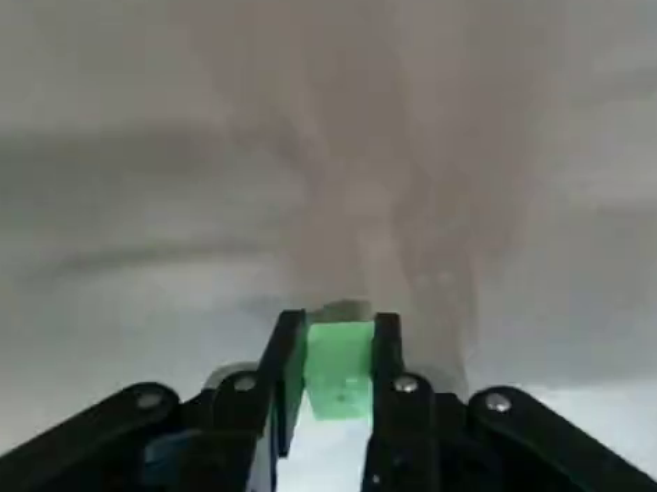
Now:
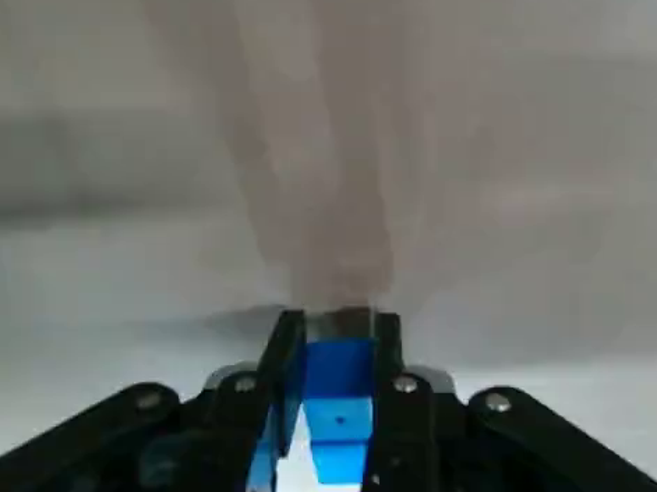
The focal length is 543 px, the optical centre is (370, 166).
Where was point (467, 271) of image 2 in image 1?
[593, 337]
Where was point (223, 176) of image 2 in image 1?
[375, 261]
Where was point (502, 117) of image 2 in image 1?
[626, 208]
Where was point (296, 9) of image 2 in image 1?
[440, 127]
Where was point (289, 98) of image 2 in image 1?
[433, 198]
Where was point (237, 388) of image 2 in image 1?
on the gripper
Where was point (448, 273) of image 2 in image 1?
[575, 339]
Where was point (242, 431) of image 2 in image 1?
on the gripper
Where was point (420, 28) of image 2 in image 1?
[550, 138]
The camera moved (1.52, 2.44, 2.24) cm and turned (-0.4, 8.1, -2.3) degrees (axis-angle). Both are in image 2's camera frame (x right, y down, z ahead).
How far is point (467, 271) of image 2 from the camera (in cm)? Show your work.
Match in image 1: (593, 337)
Lens distortion: small
Without the rotation = (593, 337) rotated by (0.4, -8.1, 2.3) degrees = (501, 332)
Parallax in y = 332 - 271 = 61 px
Pixels from centre = 332 - 166 = 166 px
Depth = (focal length × move down - pixels from centre × move ahead) / parallax = (543 × 2.44 - 166 × 2.24) / 61 = (1324.92 - 371.84) / 61 = 953.08 / 61 = 15.6 cm
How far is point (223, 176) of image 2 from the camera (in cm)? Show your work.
Match in image 1: (375, 261)
Lens distortion: small
Without the rotation = (375, 261) rotated by (0.4, -8.1, 2.3) degrees = (294, 257)
Parallax in y = 257 - 176 = 81 px
Pixels from centre = 257 - 166 = 91 px
Depth = (focal length × move down - pixels from centre × move ahead) / parallax = (543 × 2.44 - 91 × 2.24) / 81 = (1324.92 - 203.84) / 81 = 1121.08 / 81 = 13.8 cm
